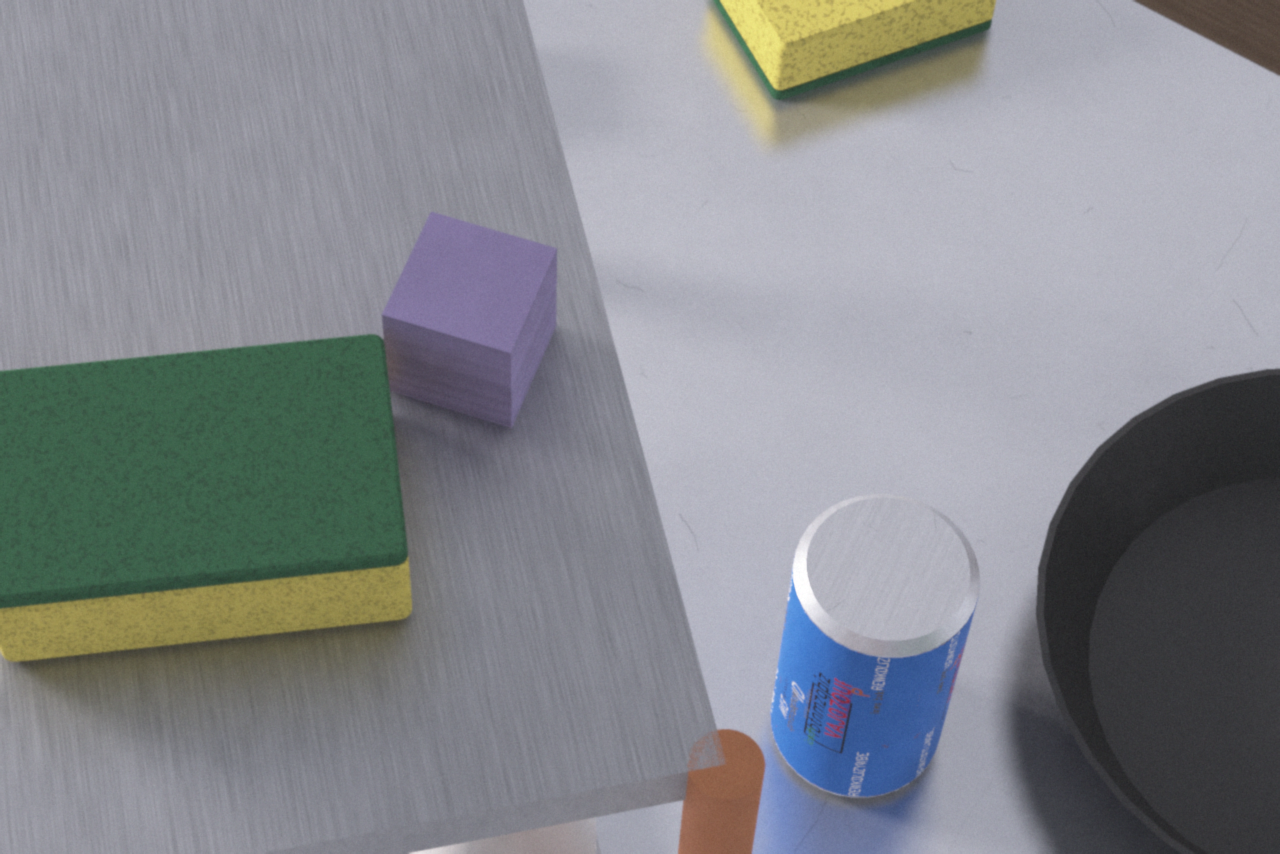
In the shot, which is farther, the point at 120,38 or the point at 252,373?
the point at 120,38

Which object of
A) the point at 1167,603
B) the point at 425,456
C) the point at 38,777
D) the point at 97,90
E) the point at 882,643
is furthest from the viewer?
the point at 1167,603

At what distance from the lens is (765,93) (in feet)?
4.111

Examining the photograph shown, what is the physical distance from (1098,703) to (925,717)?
0.101 meters

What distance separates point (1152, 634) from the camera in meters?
1.105

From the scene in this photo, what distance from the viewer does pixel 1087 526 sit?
1.102 m

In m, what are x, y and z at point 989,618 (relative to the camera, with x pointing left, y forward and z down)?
(-0.139, 1.111, 0.076)

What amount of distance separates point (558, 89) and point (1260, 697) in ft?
1.351

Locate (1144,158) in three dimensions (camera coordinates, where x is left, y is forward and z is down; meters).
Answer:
(-0.224, 1.240, -0.119)

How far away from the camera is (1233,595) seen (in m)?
1.115

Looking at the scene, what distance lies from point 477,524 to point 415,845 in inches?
3.49

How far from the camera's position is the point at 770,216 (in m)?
1.216

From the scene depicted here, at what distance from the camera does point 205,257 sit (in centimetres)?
78.4

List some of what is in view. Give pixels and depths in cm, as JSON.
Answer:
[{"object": "can", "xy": [872, 643], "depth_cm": 96.6}]

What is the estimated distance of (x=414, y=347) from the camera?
740mm

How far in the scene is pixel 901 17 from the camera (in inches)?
48.77

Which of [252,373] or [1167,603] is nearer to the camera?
[252,373]

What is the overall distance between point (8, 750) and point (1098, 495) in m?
0.531
